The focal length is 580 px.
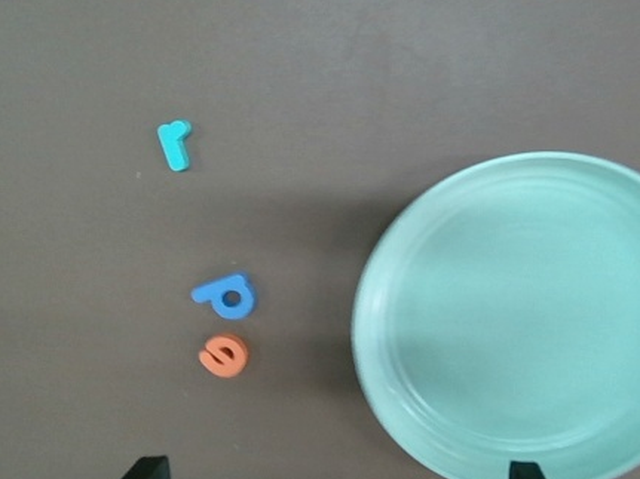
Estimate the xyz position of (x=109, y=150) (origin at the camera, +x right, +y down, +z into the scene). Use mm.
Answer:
(-117, -49, 338)

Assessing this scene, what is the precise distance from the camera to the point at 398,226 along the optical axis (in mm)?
294

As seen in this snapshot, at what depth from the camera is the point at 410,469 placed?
35.2 cm

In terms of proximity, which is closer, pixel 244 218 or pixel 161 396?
pixel 244 218

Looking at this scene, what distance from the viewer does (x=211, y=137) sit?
32.8 centimetres

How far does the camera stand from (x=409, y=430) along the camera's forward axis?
1.064 ft

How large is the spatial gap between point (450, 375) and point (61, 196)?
0.249 meters

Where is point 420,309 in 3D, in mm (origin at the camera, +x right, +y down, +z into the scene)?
(58, 40, 326)

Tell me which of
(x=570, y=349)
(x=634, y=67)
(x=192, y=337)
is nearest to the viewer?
(x=634, y=67)

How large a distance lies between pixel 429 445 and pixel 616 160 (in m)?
0.193

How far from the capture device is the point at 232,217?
1.101 feet

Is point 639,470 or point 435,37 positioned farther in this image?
point 639,470

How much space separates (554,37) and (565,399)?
0.674 ft

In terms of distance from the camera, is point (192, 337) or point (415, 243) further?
point (192, 337)

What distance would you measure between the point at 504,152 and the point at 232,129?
149 mm

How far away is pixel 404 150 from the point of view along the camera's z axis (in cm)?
31.4

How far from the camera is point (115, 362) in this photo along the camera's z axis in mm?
365

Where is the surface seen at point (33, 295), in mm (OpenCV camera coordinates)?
(-171, 34, 363)

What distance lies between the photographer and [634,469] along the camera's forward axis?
33.1cm

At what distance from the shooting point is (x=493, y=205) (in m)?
0.307

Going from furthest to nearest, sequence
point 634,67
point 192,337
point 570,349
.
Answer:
1. point 192,337
2. point 570,349
3. point 634,67

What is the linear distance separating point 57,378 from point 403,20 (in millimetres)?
298

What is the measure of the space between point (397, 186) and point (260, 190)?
0.252 ft
